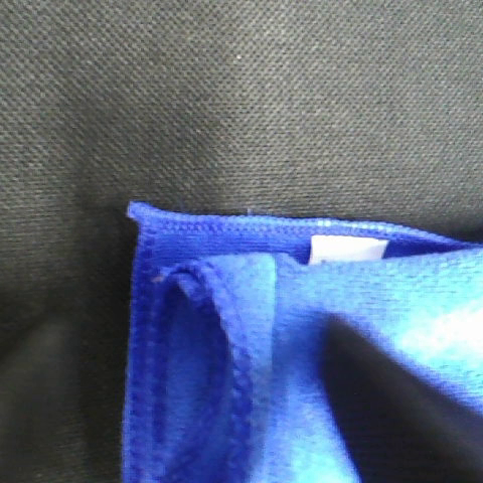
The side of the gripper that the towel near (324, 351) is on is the right.
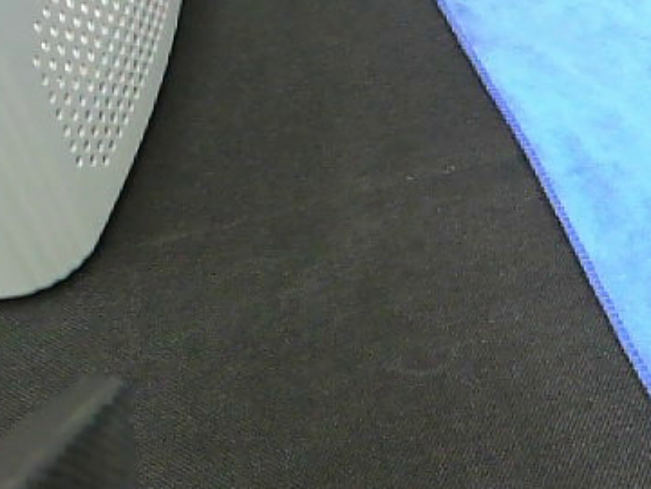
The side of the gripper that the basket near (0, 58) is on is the left.
